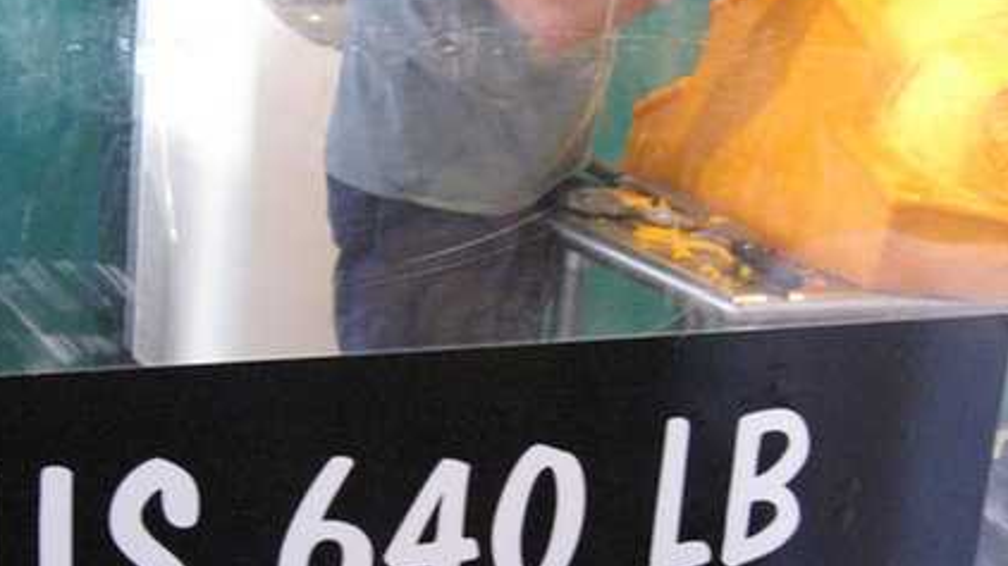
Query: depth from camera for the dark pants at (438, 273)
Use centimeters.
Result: 454.2 cm
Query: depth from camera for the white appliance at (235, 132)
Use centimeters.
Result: 436.7 cm
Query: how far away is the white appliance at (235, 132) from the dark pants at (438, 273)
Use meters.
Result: 0.417 m
